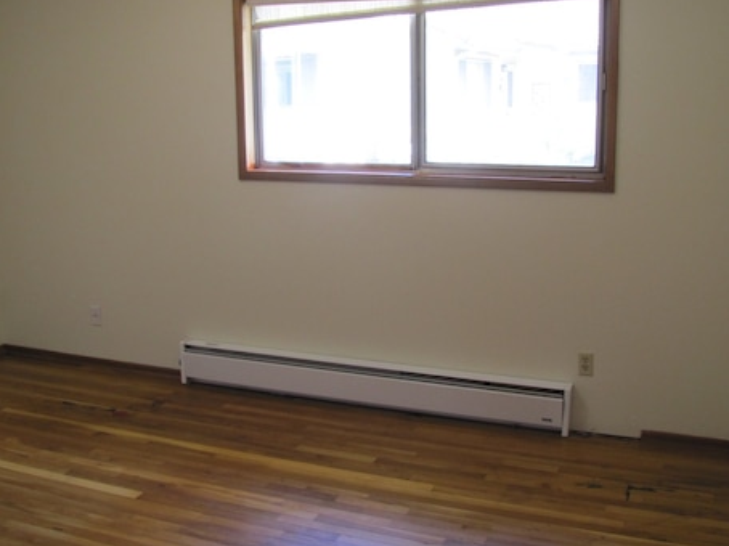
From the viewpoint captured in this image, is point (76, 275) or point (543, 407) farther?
point (76, 275)

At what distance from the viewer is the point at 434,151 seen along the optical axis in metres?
4.05

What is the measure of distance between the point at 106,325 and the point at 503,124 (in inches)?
107

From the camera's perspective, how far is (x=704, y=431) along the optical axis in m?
3.69

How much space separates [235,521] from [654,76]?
8.43ft

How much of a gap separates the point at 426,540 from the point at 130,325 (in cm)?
261

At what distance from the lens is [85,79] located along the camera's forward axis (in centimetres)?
466

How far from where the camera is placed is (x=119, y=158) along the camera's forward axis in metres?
4.65

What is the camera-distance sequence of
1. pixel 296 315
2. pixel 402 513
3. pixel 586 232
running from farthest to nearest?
pixel 296 315
pixel 586 232
pixel 402 513

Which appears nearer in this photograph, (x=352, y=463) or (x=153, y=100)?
(x=352, y=463)

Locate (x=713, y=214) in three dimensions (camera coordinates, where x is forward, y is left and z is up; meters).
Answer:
(3.52, -1.53, 0.26)

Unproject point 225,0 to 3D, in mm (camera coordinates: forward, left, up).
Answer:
(4231, 732, 1433)

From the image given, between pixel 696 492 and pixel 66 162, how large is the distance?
384 cm

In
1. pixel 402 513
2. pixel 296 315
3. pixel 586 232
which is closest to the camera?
pixel 402 513

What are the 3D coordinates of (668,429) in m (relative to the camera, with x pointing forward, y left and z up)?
(3.75, -1.42, -0.73)

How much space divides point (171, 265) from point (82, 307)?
77cm

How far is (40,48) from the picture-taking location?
15.6ft

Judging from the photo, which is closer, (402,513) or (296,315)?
(402,513)

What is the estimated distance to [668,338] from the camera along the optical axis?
3.68 m

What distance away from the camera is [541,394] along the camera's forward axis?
3.85 metres

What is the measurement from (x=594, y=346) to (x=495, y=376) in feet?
1.65

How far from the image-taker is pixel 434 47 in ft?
13.0

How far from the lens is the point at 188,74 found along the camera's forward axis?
4389 millimetres
